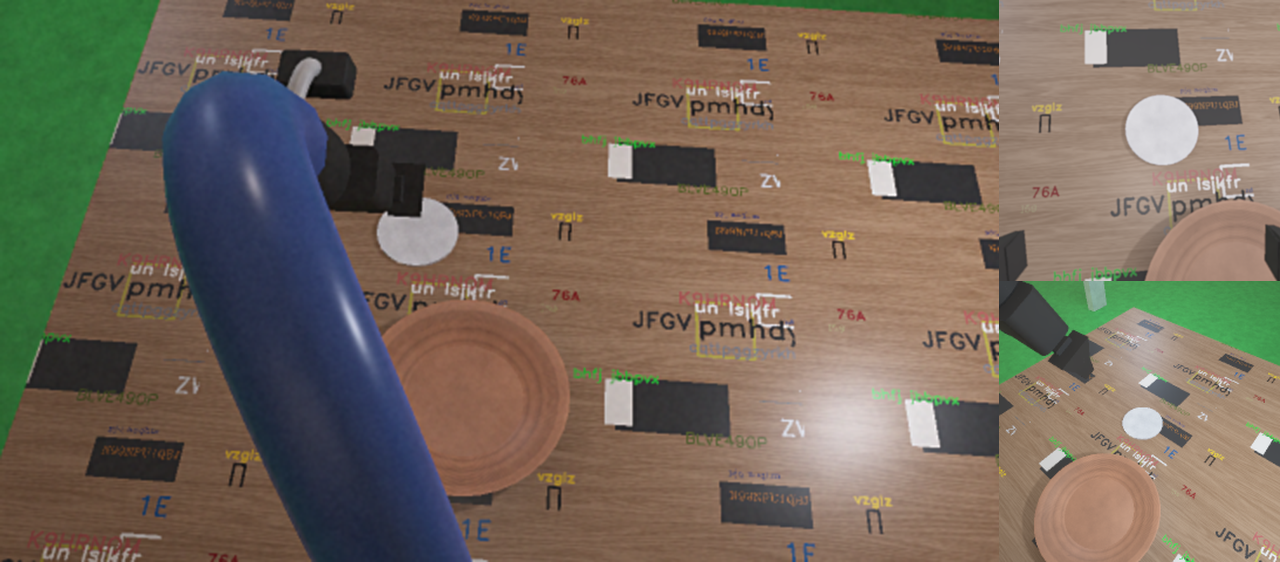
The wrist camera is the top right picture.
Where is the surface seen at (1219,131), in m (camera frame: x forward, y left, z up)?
(0.378, -0.104, 0.011)

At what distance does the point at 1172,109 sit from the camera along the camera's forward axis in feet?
1.249

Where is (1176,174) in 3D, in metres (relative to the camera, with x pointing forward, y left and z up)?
(0.364, -0.045, -0.041)

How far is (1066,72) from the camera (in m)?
0.396

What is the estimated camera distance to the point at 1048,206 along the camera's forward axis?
13.94 inches

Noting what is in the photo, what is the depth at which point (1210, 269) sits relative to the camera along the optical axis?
1.095 ft

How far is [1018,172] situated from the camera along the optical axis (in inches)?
14.32

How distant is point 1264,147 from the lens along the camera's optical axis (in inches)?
14.69

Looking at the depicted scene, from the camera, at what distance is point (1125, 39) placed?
41.0 centimetres

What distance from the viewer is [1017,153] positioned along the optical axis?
369mm

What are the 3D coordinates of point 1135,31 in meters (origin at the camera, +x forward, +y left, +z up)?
(0.413, 0.005, 0.151)

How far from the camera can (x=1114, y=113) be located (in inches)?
15.08
